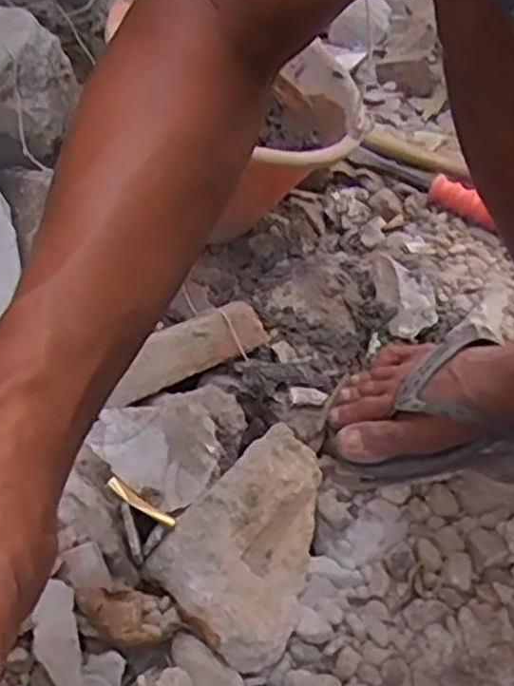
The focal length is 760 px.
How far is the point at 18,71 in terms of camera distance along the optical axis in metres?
0.628

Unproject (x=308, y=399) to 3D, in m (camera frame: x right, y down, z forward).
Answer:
(0.044, 0.049, 0.662)

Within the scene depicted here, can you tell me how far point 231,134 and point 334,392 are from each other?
33.7cm

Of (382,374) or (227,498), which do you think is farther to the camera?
(382,374)

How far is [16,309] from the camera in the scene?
27.6 cm

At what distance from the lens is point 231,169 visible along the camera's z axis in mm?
366

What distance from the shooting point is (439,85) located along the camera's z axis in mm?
1162

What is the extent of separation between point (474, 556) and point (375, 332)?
0.733 feet

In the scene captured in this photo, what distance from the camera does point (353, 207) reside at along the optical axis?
87.4 centimetres

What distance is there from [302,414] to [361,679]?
226 millimetres

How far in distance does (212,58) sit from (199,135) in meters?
0.034

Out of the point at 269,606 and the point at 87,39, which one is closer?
the point at 269,606

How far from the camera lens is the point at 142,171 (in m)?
0.317

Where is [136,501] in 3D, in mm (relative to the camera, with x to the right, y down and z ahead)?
(-89, 117, 551)

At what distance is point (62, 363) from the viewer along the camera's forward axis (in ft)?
0.893

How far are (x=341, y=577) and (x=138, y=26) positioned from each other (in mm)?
396

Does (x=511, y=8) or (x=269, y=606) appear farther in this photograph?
(x=269, y=606)

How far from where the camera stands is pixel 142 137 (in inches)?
12.68

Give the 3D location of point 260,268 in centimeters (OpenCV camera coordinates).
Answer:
(0.3, -7.4, 75.9)

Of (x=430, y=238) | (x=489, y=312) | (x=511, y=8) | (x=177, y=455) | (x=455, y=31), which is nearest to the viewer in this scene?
(x=511, y=8)

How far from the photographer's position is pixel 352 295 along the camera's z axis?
740mm

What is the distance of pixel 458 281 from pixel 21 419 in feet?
2.012

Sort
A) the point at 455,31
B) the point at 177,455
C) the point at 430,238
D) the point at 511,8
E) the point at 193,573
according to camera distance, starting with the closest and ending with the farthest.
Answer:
1. the point at 511,8
2. the point at 455,31
3. the point at 193,573
4. the point at 177,455
5. the point at 430,238
